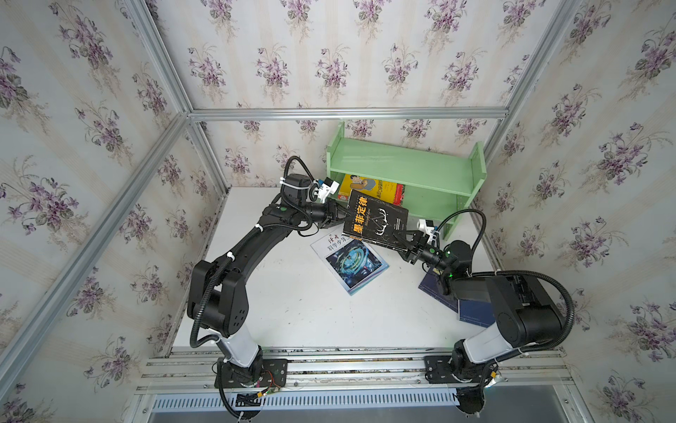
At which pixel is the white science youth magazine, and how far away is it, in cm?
(356, 264), 96.9 cm
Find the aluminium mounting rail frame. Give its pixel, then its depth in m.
(545, 371), 0.755 m
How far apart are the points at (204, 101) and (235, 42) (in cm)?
26.5
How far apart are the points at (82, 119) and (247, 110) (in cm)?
52.7
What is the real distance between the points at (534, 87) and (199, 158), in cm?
128.9
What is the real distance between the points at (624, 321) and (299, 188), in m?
0.853
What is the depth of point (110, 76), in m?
0.659
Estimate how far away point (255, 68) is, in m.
0.912
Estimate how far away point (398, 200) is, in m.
0.988
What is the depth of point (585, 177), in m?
0.718
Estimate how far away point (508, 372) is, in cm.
75.7
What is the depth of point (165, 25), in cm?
81.4
